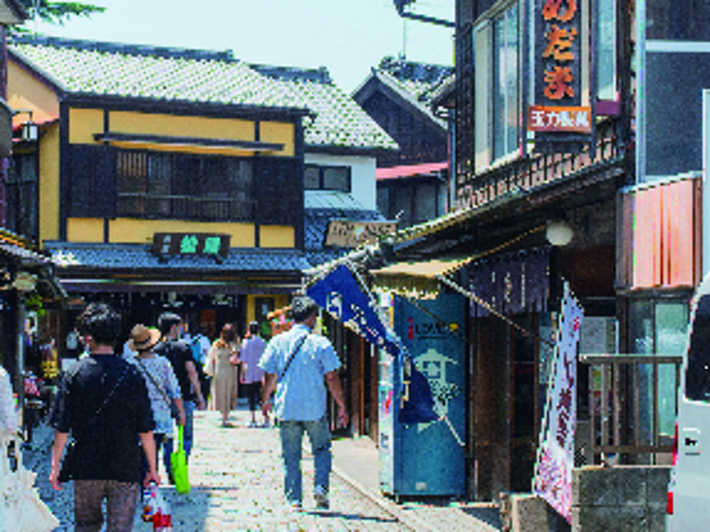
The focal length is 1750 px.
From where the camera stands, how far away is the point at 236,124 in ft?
158

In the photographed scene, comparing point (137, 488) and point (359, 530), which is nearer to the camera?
point (137, 488)

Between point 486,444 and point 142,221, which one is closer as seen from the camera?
point 486,444

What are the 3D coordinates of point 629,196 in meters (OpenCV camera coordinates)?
(2.23, -0.58, 14.56)

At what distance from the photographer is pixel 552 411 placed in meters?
14.4

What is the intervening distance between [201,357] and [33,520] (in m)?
30.3

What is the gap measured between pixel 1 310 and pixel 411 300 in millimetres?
16953

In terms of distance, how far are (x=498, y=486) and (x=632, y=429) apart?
21.0 ft

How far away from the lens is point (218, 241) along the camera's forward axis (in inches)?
1847

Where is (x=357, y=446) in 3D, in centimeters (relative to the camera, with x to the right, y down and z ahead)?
(2, 304, 3017)

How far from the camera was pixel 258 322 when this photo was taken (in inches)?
1906

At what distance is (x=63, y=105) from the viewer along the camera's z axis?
150 ft

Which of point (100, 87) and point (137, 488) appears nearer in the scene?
point (137, 488)

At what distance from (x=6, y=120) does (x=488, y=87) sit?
875 cm

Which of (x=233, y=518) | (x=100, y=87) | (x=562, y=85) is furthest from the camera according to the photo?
(x=100, y=87)

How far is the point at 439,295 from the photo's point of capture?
1938 centimetres

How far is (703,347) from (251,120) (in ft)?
127

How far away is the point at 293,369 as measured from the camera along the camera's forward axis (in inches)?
728

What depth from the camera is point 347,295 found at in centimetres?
1834

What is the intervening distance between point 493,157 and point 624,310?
15.8 feet

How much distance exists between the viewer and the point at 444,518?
18.0 m

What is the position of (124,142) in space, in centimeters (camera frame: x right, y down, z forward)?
(-614, -329, 4640)

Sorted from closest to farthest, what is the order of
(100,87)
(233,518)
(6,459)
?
(6,459) < (233,518) < (100,87)
